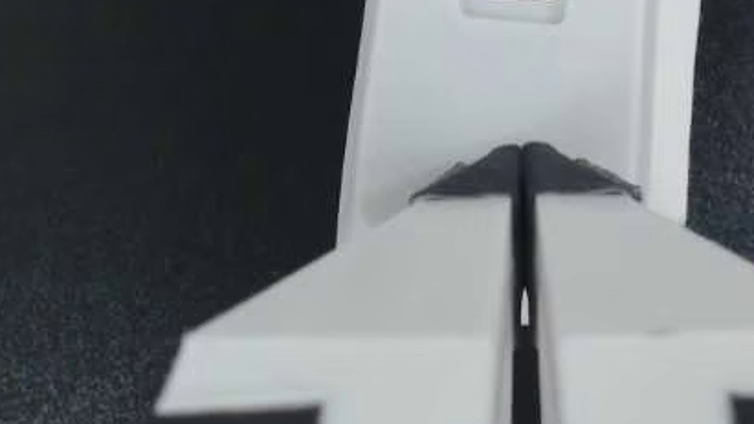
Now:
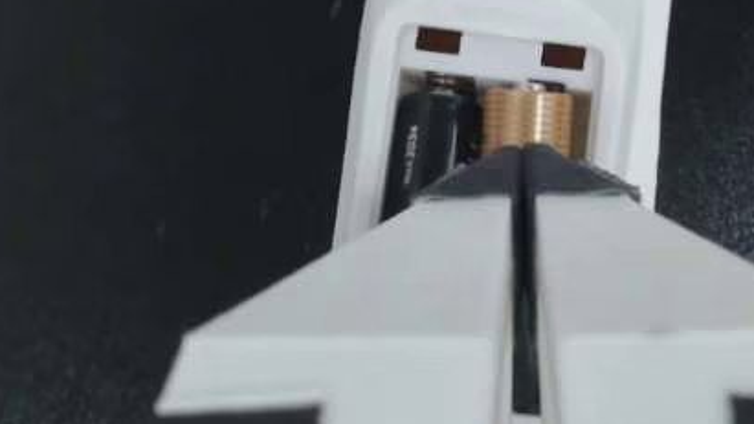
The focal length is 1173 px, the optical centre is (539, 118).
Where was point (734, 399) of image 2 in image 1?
on the gripper
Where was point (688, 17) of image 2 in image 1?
out of view
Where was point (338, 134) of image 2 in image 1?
out of view
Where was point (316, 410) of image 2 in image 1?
on the gripper
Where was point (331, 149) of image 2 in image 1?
out of view
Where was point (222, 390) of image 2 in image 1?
on the gripper
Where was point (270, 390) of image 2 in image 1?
on the gripper
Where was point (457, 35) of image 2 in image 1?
out of view
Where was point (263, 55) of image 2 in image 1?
out of view
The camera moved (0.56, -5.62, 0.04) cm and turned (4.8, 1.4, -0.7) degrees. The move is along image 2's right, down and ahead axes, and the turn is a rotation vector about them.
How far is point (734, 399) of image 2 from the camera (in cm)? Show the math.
Match in image 1: it moves with the camera, so can't triangulate
Estimated depth ≈ 6.1 cm
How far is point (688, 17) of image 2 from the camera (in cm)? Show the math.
Match in image 1: out of view, so can't triangulate
Estimated depth ≈ 21.5 cm
